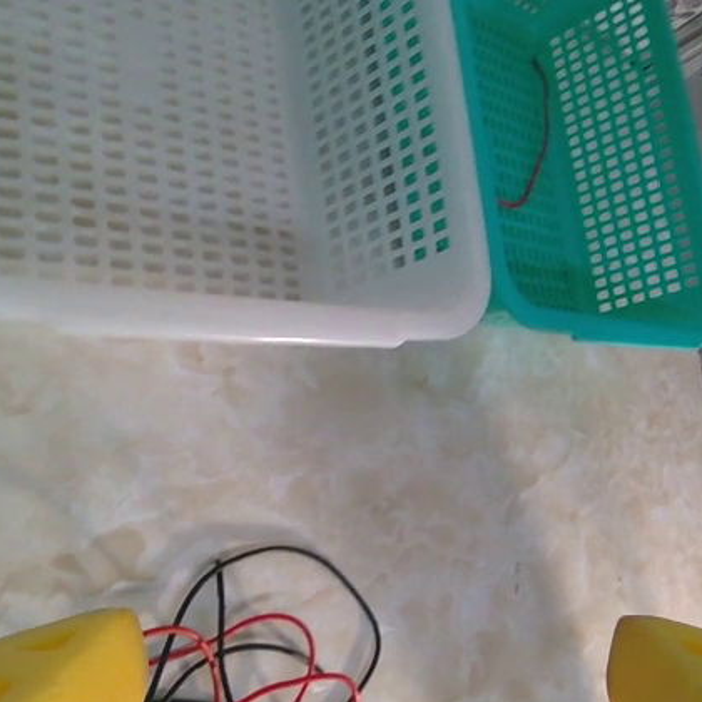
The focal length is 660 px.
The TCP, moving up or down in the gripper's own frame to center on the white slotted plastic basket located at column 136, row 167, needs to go 1.4 in up.
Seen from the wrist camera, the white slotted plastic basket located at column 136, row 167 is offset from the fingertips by 4.8 in to the left.
